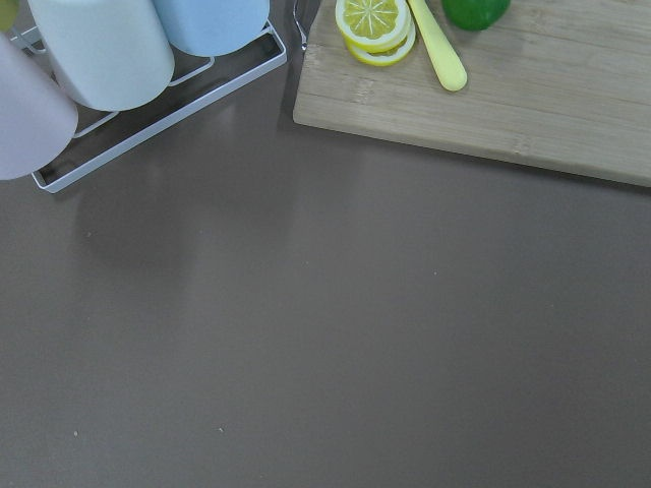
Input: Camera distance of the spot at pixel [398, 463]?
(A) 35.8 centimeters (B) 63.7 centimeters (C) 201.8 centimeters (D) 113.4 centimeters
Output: A
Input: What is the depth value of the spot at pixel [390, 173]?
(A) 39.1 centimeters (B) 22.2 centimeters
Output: A
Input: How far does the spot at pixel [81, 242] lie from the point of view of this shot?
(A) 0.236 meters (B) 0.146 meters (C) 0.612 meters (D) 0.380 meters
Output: D
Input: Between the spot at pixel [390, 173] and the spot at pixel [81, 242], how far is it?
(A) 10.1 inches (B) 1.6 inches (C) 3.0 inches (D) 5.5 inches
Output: A
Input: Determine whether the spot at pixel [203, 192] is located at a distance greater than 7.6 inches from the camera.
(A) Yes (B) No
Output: A
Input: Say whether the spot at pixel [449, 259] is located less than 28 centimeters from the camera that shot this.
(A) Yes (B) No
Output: B
